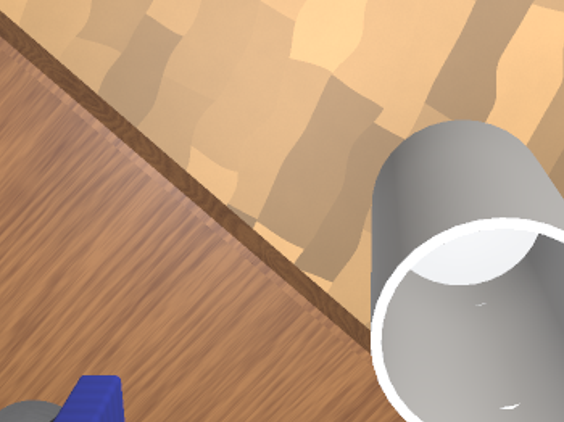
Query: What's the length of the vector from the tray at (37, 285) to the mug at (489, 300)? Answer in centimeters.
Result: ~18.2 cm
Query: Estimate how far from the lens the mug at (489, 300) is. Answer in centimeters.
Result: ~32.6 cm
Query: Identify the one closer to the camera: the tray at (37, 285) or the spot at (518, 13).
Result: The spot at (518, 13)
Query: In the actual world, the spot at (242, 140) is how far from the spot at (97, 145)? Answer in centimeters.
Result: ~5.7 cm
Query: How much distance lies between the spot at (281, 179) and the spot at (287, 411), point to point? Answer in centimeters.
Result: ~10.1 cm
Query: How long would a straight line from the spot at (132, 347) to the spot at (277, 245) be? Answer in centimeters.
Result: ~7.5 cm
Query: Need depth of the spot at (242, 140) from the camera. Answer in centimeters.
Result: ~33.7 cm
